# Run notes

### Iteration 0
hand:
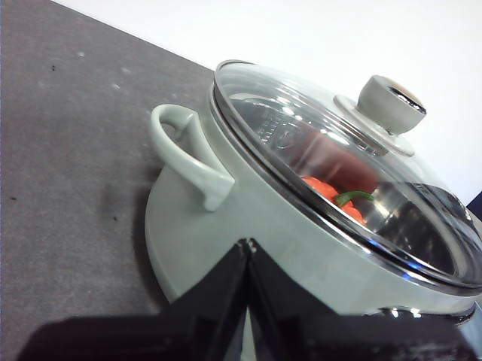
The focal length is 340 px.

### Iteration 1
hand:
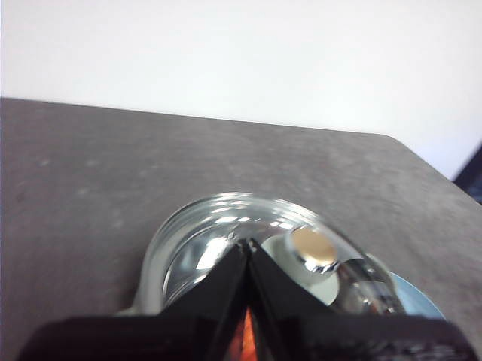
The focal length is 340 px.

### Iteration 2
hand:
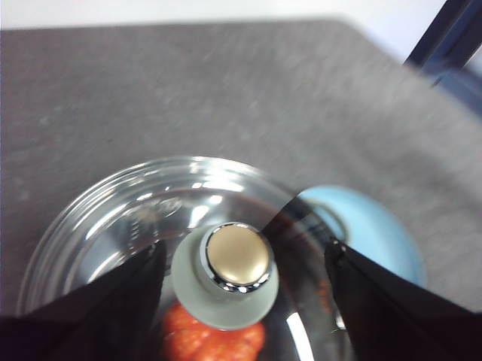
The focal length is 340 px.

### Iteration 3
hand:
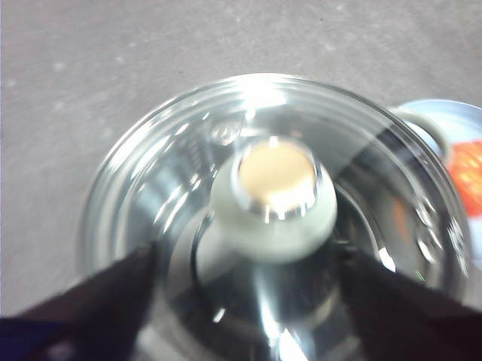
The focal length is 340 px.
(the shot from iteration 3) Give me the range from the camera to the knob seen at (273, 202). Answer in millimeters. 154 millimeters.
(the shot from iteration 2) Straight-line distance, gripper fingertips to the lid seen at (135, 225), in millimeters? 192 millimeters.
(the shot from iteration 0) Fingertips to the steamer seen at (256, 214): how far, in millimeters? 50 millimeters.
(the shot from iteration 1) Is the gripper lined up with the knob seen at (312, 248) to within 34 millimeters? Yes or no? No.
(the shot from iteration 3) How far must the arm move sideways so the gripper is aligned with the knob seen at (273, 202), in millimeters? Right by 12 millimeters.
